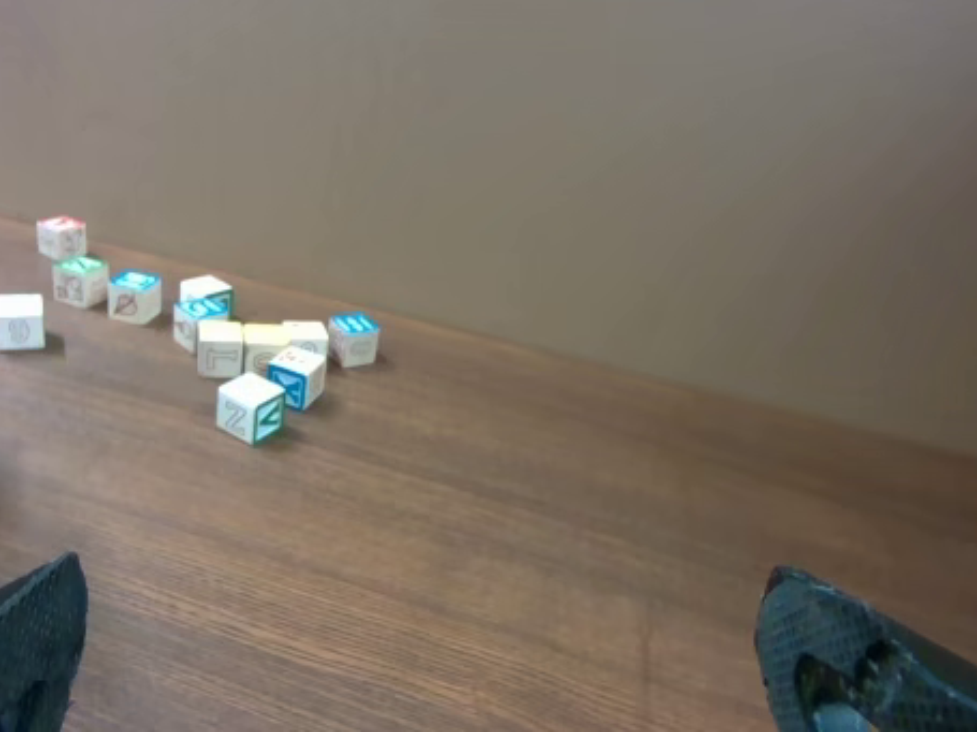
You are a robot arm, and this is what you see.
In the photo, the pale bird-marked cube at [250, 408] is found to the left of the gripper.
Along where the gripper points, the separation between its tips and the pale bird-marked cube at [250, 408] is 0.29m.
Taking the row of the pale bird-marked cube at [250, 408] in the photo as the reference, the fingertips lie below it.
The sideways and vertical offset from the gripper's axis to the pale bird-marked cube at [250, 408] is 0.11m to the left and 0.14m down.
